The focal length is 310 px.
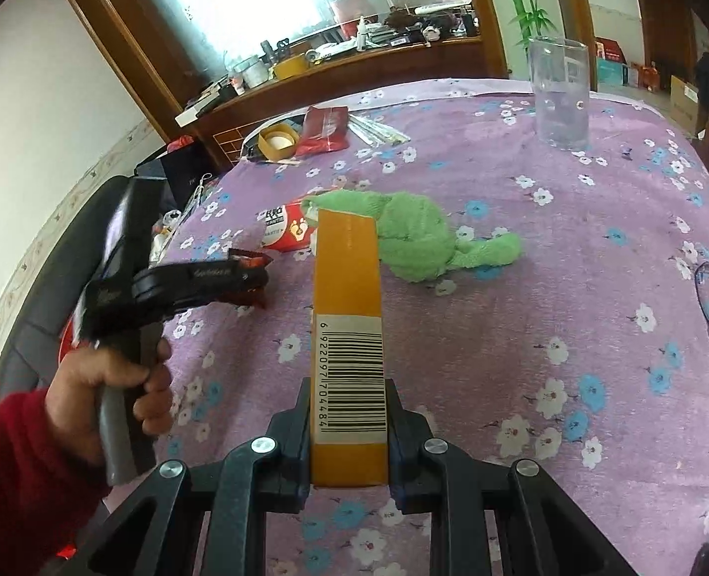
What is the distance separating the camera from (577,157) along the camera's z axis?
0.29 metres

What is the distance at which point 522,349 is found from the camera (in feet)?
0.62

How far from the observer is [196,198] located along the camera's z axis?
1.13 meters

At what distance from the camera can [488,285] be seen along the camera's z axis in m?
0.23

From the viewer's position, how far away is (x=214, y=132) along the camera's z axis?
107.5 centimetres

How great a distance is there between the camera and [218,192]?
0.52m

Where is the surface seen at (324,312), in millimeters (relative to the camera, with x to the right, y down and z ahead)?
(-10, 8, 103)

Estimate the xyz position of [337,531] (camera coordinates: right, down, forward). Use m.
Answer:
(-0.010, 0.160, 0.153)

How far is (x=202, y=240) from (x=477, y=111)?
0.51 meters

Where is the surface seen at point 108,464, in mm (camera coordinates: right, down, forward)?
(-160, 112, 123)

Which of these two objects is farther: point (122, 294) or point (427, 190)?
point (427, 190)

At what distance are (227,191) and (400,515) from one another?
546 millimetres

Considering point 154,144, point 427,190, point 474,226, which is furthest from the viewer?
point 154,144

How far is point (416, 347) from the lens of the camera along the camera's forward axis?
22.1cm

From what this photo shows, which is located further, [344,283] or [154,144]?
[154,144]

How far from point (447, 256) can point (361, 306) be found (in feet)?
0.46

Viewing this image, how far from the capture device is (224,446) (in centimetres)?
21.9

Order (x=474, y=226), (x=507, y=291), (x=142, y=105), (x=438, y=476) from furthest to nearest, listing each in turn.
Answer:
(x=142, y=105), (x=474, y=226), (x=507, y=291), (x=438, y=476)

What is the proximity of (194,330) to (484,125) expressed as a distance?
0.49m

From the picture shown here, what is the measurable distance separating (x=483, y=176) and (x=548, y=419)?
0.874ft

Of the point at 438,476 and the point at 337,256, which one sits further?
the point at 337,256

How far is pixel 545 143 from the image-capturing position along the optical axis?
0.32 metres

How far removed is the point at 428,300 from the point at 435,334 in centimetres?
3.2
